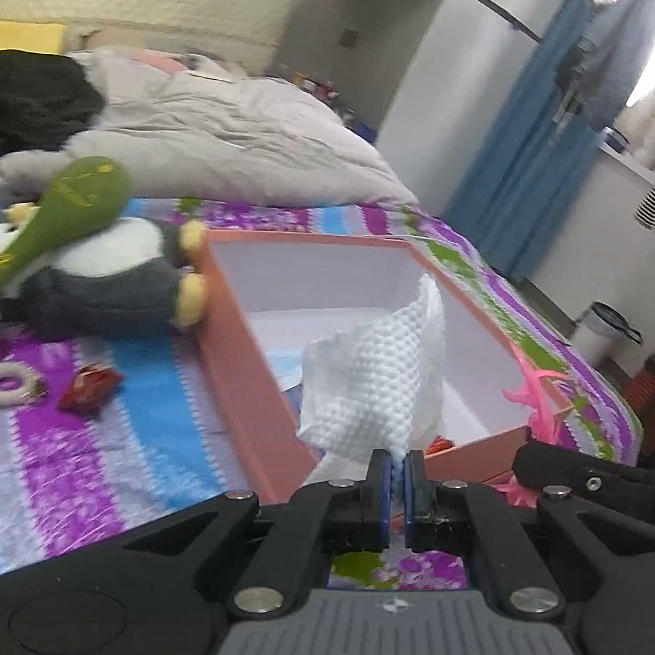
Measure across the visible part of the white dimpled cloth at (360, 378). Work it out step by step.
Physical span ~ 5.2 cm
Opposite edges: (303, 377), (442, 381)
Span in pixels = sqrt((442 - 303)**2 + (381 - 377)**2) = 139 px
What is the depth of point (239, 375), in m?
0.402
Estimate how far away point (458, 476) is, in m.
0.409
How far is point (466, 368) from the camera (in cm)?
60.8
